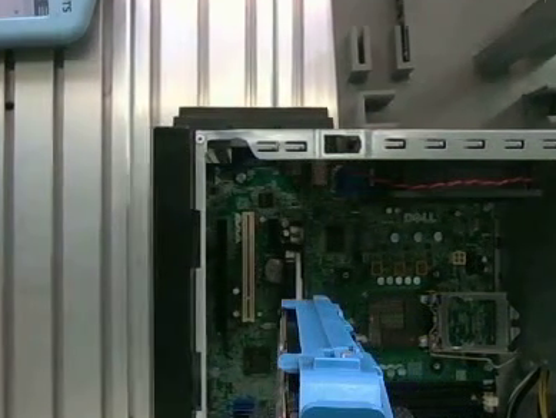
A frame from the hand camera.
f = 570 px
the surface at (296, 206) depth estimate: 457 mm.
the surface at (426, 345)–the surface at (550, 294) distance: 109 mm.
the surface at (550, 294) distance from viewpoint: 388 mm.
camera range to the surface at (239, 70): 479 mm.
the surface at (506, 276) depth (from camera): 456 mm.
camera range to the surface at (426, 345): 455 mm.
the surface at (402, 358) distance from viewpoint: 456 mm.
